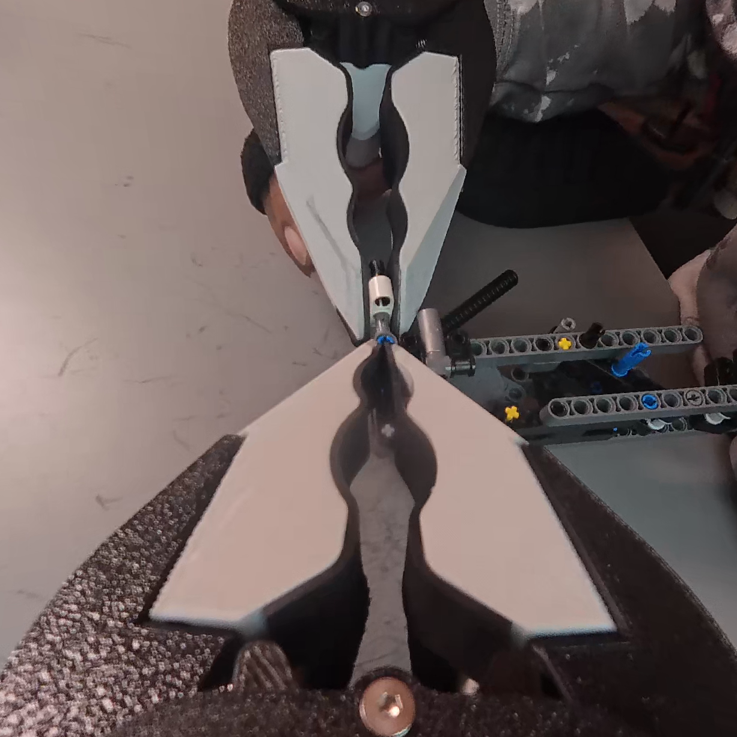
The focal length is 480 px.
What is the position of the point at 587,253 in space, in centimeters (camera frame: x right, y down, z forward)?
(13.9, -7.2, 30.4)

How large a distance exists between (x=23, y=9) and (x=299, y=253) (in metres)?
0.352

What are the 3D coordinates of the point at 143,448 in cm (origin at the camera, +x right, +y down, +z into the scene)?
(-8.5, 3.1, 18.6)

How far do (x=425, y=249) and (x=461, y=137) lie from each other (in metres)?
0.042

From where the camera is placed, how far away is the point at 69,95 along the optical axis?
1.046 ft

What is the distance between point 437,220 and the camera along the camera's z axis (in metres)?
0.164

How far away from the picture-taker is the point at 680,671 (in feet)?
0.182

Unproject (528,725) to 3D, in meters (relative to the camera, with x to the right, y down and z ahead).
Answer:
(0.017, 0.037, 0.048)

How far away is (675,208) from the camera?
1.178 ft

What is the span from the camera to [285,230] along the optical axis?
0.661 feet

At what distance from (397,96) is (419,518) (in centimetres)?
14.9

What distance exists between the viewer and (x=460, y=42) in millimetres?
176

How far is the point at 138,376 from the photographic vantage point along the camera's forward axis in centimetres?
20.5

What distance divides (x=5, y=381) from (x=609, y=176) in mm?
358

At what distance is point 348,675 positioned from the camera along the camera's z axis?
0.490 feet

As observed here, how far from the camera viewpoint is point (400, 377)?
0.388 ft
